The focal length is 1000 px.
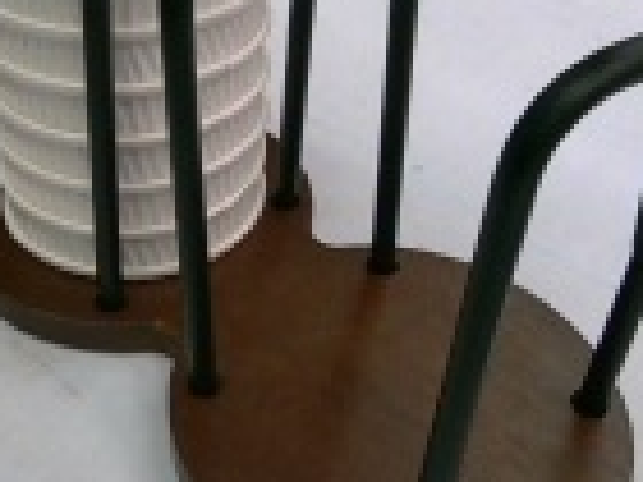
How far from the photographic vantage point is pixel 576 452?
9.33 inches

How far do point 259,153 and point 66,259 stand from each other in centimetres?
6.0

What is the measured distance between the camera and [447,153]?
13.42 inches

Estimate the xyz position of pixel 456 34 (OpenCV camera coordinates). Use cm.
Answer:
(5.3, -8.3, 40.5)

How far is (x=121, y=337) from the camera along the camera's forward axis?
25.9 cm

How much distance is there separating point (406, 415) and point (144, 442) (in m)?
0.062

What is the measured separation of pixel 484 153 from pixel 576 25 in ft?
0.342

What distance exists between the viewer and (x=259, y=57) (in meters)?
0.255

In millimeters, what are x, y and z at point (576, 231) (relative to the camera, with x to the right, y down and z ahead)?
(75, -4, 316)

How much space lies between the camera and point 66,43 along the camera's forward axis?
22.1 cm

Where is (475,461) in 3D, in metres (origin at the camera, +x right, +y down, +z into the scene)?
(0.033, 0.048, 0.232)

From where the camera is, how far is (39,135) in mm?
239

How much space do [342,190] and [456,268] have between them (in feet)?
0.184

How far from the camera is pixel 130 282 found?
0.874 feet

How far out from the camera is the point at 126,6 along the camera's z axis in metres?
0.216

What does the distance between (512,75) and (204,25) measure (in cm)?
18.3

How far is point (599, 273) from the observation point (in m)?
0.303

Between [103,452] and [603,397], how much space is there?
11.6 centimetres
